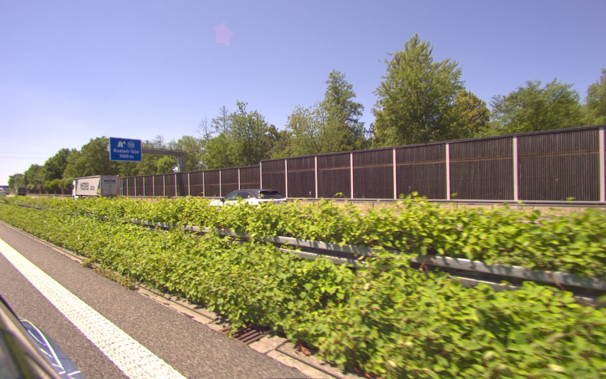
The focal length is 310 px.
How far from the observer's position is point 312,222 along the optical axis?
4.83 m

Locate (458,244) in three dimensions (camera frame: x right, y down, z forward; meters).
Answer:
(1.68, 0.57, 3.30)

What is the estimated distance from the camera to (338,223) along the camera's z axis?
4468mm

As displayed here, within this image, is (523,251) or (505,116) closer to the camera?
(523,251)

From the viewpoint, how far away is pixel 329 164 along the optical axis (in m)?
29.3

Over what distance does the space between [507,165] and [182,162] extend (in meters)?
43.0

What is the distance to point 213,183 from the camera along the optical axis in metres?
42.1

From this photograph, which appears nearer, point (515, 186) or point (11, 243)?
point (11, 243)

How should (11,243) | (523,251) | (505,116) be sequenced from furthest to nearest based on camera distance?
(505,116) → (11,243) → (523,251)

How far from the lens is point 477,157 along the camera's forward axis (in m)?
21.2

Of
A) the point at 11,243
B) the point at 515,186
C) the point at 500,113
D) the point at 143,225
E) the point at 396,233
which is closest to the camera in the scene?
the point at 396,233

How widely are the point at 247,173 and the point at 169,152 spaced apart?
17.5 metres

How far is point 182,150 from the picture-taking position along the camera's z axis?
49182 millimetres

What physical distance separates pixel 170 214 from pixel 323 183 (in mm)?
23317

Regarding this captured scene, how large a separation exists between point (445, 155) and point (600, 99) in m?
21.2

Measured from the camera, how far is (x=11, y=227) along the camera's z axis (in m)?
14.7

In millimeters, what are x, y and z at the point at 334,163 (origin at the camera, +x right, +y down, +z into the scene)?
(3339, -2235, 28878)

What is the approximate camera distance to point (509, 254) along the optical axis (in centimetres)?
302

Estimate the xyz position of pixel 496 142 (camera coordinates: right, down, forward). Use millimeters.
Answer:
(12863, -2920, 20477)

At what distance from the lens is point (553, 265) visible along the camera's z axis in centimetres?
278

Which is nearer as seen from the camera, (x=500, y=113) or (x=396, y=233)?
(x=396, y=233)

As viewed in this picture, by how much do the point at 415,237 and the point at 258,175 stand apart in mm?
32849

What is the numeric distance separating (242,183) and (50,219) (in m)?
25.5
